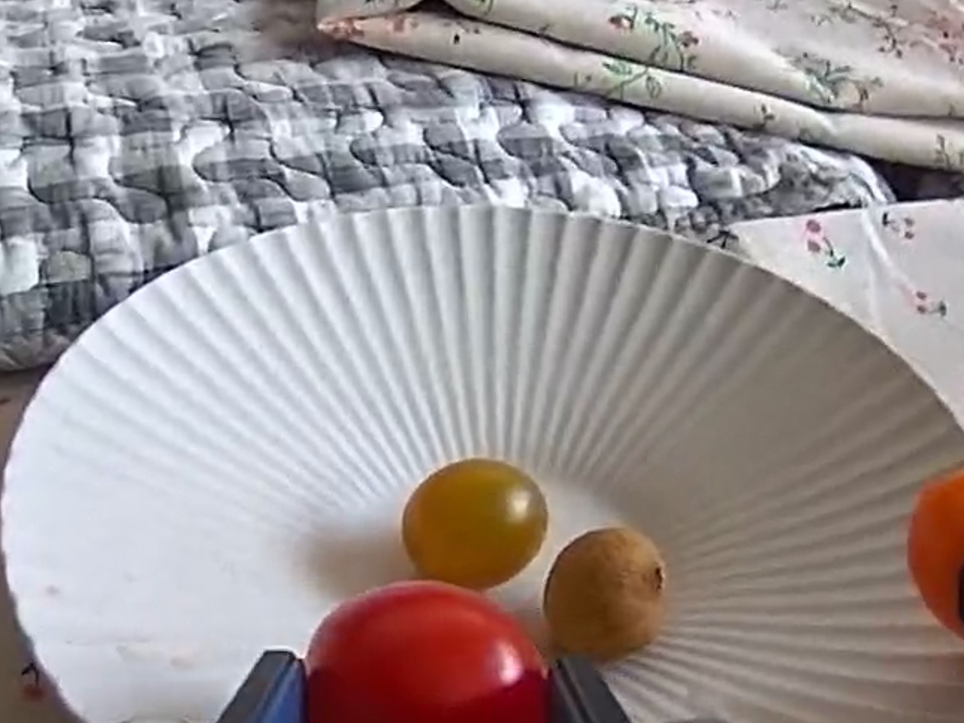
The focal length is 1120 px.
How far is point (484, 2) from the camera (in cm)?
37.0
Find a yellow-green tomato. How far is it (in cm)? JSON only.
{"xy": [473, 522], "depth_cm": 23.7}
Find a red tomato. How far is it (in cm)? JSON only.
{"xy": [426, 696], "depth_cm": 14.1}
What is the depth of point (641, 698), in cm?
21.9
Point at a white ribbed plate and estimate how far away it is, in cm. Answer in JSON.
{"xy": [293, 369], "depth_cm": 28.0}
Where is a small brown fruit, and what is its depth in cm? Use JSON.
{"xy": [606, 593], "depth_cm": 21.9}
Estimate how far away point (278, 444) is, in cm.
26.5
